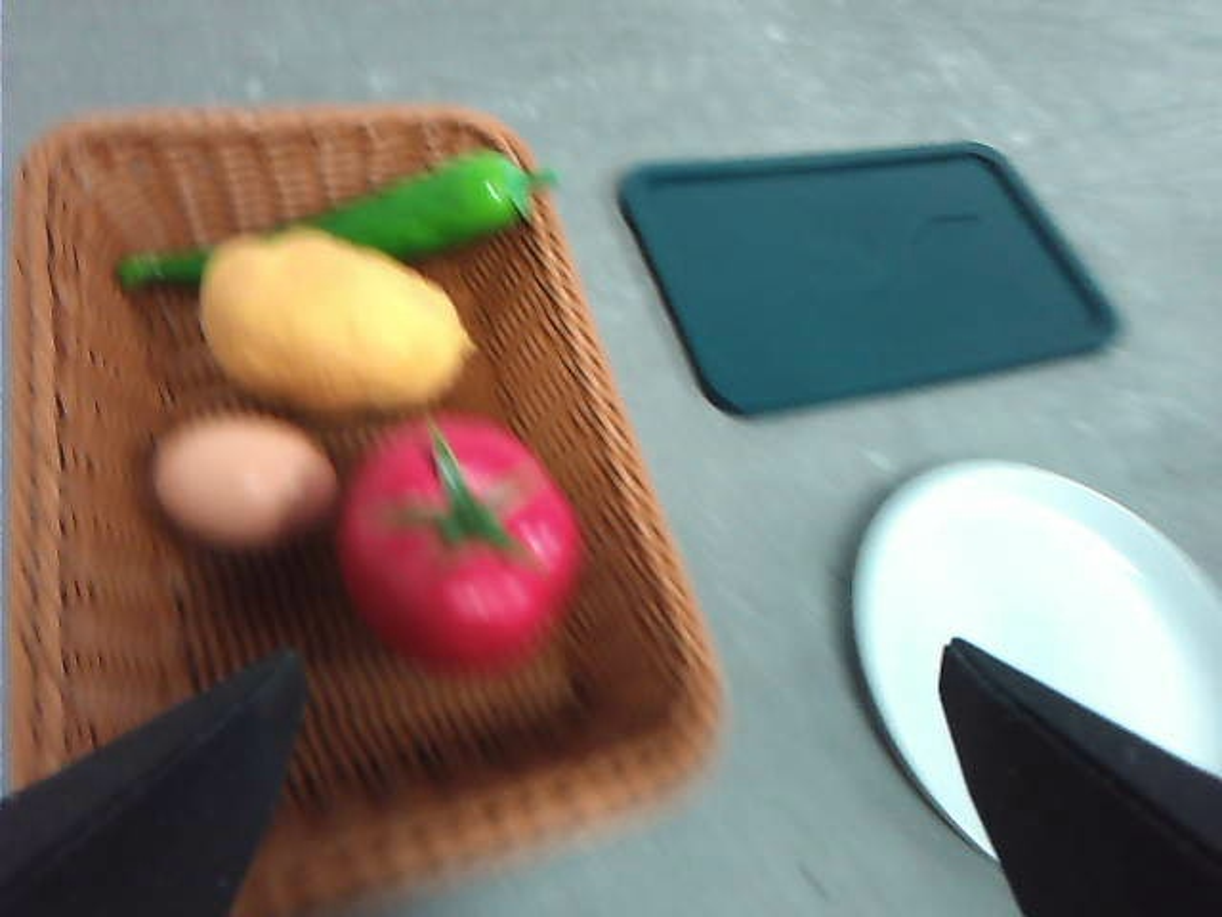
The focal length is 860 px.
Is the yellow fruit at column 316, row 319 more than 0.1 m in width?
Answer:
nope
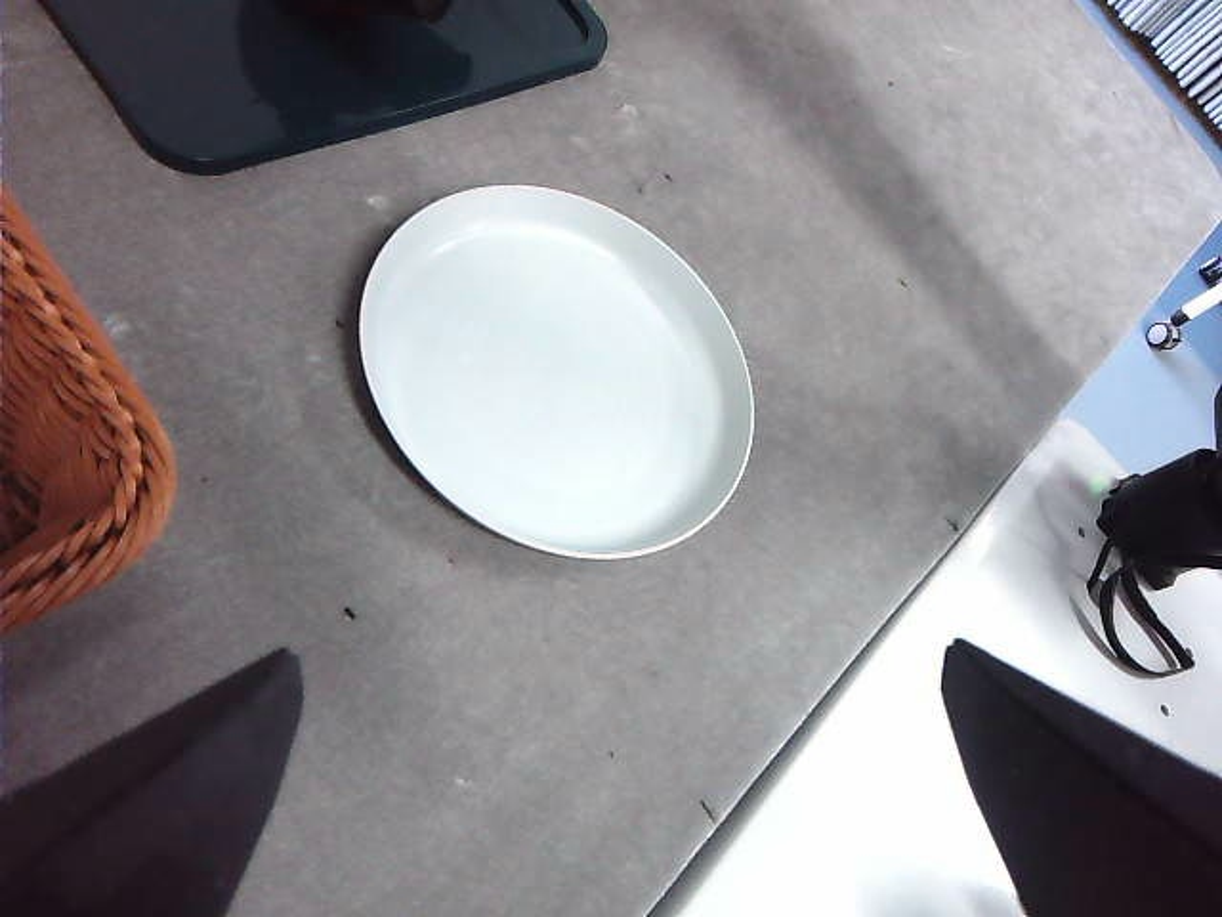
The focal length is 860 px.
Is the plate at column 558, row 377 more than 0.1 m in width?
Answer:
yep
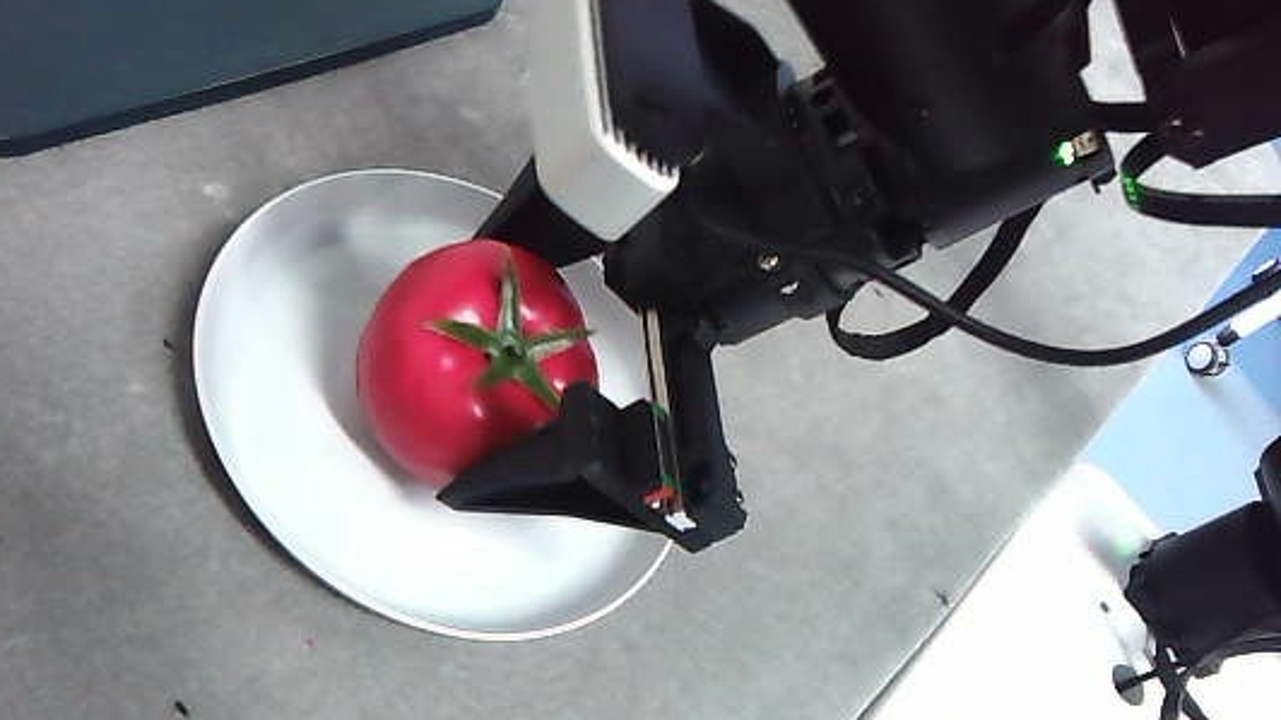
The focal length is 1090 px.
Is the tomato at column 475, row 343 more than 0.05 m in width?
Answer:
yep
